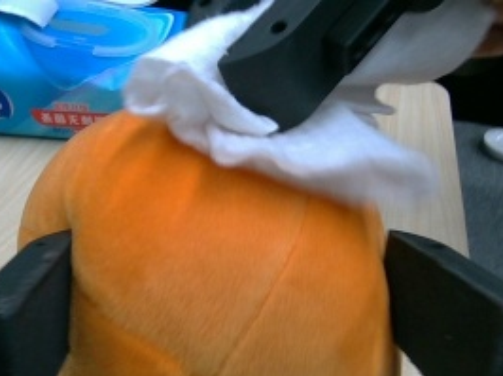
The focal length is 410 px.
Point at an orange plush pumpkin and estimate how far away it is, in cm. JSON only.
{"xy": [231, 358], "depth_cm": 7.0}
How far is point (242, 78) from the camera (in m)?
0.07
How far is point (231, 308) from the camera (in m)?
0.07
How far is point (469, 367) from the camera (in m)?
0.07
